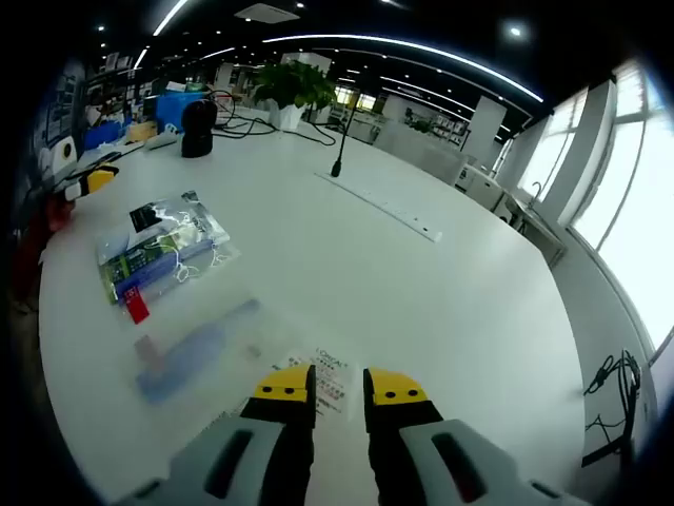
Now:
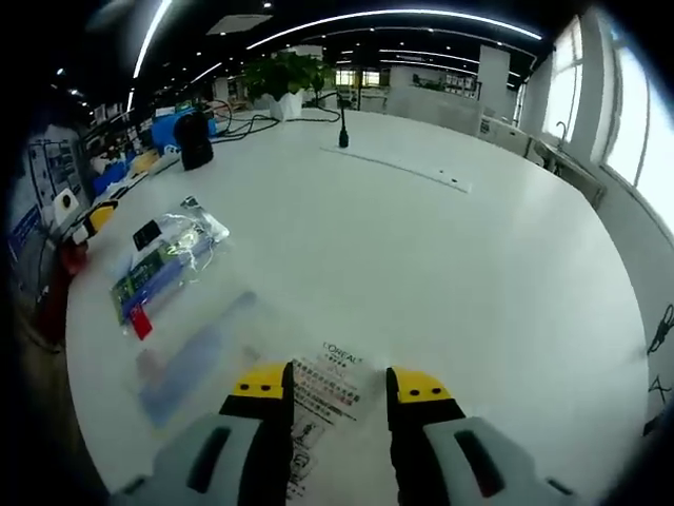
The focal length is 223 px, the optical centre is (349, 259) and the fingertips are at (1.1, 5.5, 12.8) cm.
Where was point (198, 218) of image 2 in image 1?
[200, 217]
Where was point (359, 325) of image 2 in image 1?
[344, 338]
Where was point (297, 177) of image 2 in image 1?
[292, 197]
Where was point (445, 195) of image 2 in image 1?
[417, 241]
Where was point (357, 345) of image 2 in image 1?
[344, 353]
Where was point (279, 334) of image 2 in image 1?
[279, 338]
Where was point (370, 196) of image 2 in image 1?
[353, 231]
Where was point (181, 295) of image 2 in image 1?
[181, 288]
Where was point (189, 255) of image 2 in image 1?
[189, 251]
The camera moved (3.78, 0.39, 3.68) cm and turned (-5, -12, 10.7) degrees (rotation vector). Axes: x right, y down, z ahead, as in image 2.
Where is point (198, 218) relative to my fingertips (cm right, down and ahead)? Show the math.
Same point in image 1: (200, 217)
Lens distortion: significant, but it mostly cancels in the depth
With the camera's turn undone = (200, 217) rotated by (5, 12, -10.7) degrees = (252, 224)
Shift in x = 252 - 198 = 54 px
Pixels from centre = 252 - 349 = -97 px
Depth = (focal length × move right - pixels from centre × move ahead) / shift = (223 × 3.78 - (-97) × 3.68) / 54 = (842.94 - (-356.96)) / 54 = 1199.9 / 54 = 22.2 cm
Right of the camera ≈ -18.2 cm
Down from the camera ≈ -5.0 cm
Offset = (right, down, depth) - fingertips = (-18.2, -5.0, 22.2) - (1.1, 5.5, 12.8) = (-19.3, -10.5, 9.4) cm
Between the fingers? no
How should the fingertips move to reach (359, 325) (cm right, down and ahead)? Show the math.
Same point in image 1: (344, 338)
Lens distortion: small
With the camera's turn undone = (344, 338) rotated by (5, 12, -10.7) degrees = (404, 314)
Shift in x = 404 - 359 = 45 px
Pixels from centre = 404 - 349 = 55 px
Depth = (focal length × move right - pixels from centre × move ahead) / shift = (223 × 3.78 - 55 × 3.68) / 45 = (842.94 - 202.4) / 45 = 640.54 / 45 = 14.2 cm
Right of the camera = (x - centre x) × depth / focal length = (359 - 349) × 14.2 / 223 = 0.6 cm
Down from the camera = (y - centre y) × depth / focal length = (325 - 259) × 14.2 / 223 = 4.2 cm
Offset = (right, down, depth) - fingertips = (0.6, 4.2, 14.2) - (1.1, 5.5, 12.8) = (-0.5, -1.3, 1.4) cm
Between the fingers? maybe
